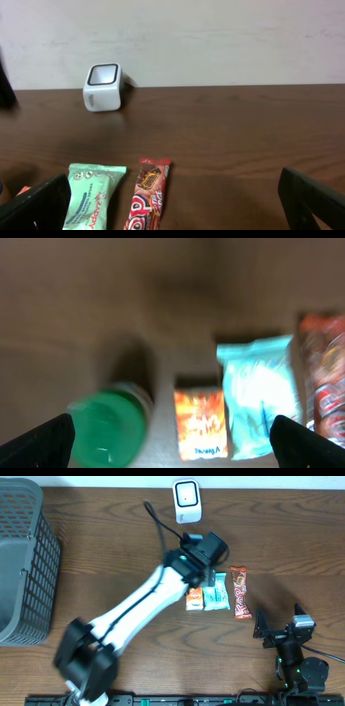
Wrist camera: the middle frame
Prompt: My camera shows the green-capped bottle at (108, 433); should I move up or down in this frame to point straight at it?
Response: down

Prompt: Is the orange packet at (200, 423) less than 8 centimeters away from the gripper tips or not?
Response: no

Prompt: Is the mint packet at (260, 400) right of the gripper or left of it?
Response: right

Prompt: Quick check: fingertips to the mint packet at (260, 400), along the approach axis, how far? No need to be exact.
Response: 11 centimeters

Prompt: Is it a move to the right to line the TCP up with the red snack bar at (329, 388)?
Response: yes

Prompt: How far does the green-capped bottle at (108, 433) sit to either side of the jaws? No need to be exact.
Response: left 5 centimeters

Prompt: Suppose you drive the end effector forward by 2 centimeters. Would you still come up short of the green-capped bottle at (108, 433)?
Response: yes

